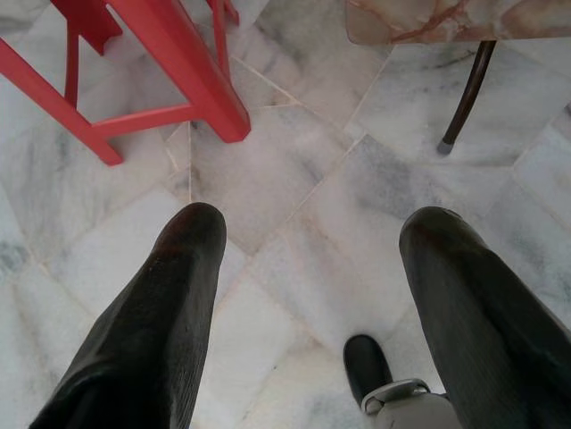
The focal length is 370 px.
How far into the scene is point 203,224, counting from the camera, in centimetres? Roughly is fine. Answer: 9 cm
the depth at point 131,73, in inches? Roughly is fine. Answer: 33 in
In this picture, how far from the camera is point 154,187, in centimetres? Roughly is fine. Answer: 76 cm
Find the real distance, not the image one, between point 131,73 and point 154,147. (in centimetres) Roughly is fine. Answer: 21 cm
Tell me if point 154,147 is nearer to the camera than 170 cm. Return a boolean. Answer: true
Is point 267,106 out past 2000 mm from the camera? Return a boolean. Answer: false
